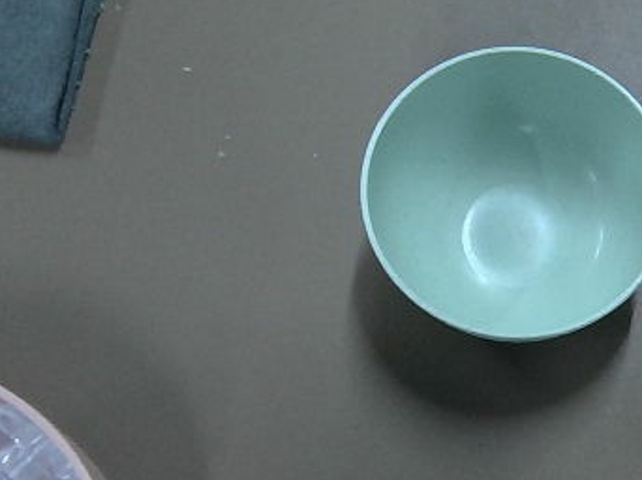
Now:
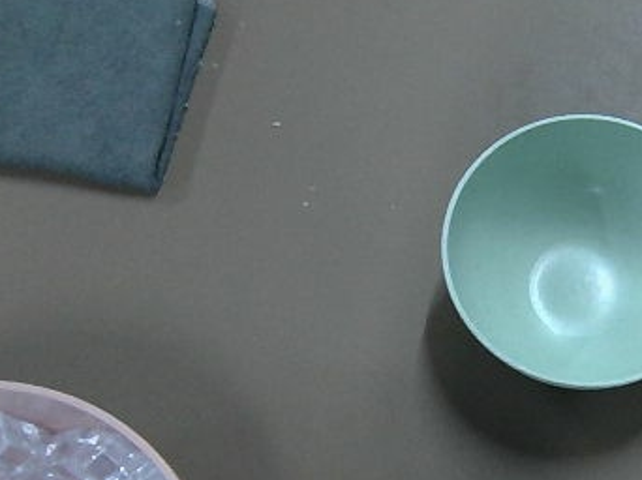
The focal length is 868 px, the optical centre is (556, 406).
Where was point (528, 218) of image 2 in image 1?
[457, 162]
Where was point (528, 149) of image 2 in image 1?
[452, 85]
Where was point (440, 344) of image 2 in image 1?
[368, 299]
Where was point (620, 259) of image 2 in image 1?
[557, 203]
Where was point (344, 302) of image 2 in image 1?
[265, 258]
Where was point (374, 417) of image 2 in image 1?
[301, 379]
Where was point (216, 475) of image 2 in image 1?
[134, 446]
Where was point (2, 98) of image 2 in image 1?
out of view
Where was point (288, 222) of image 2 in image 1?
[201, 174]
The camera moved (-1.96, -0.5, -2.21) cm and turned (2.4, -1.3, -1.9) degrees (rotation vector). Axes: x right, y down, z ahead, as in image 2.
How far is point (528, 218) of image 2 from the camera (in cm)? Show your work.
Match in image 1: (457, 162)
Lens distortion: small
Without the rotation = (457, 162) rotated by (-2.4, 1.3, 1.9) degrees = (485, 199)
Parallax in x = 485 - 528 = -43 px
Pixels from centre = 485 - 556 = -71 px
Depth = (focal length * move right - pixels from centre * move ahead) / parallax = (868 * (-1.96) - (-71) * (-2.21)) / (-43) = (-1701.28 - 156.91) / (-43) = -1858.19 / (-43) = 43.2 cm
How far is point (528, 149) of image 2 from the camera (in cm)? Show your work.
Match in image 1: (452, 85)
Lens distortion: small
Without the rotation = (452, 85) rotated by (-2.4, 1.3, 1.9) degrees = (483, 124)
Parallax in x = 483 - 528 = -45 px
Pixels from centre = 483 - 556 = -73 px
Depth = (focal length * move right - pixels from centre * move ahead) / parallax = (868 * (-1.96) - (-73) * (-2.21)) / (-45) = (-1701.28 - 161.33) / (-45) = -1862.61 / (-45) = 41.4 cm
